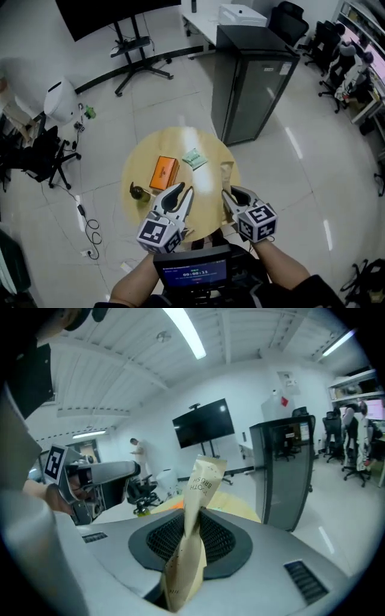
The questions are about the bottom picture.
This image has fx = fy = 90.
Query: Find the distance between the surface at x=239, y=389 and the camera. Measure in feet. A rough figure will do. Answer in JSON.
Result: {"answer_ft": 8}
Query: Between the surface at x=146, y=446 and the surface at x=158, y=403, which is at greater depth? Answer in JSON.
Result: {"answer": "surface at x=146, y=446"}
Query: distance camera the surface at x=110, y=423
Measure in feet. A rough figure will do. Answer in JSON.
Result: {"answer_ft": 15}
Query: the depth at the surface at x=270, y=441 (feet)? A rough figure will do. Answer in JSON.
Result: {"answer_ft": 2}
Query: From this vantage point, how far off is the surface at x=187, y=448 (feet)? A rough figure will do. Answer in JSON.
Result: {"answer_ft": 13}
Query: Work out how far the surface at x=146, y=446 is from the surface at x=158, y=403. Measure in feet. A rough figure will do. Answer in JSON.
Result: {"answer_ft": 7}
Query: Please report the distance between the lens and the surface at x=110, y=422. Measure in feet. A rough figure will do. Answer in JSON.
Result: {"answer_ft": 14}
